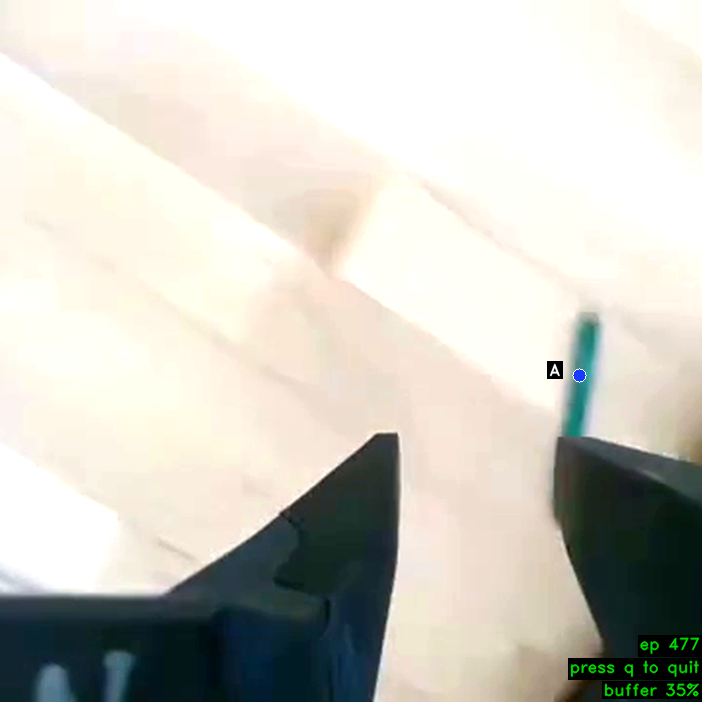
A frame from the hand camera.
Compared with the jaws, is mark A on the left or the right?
Right

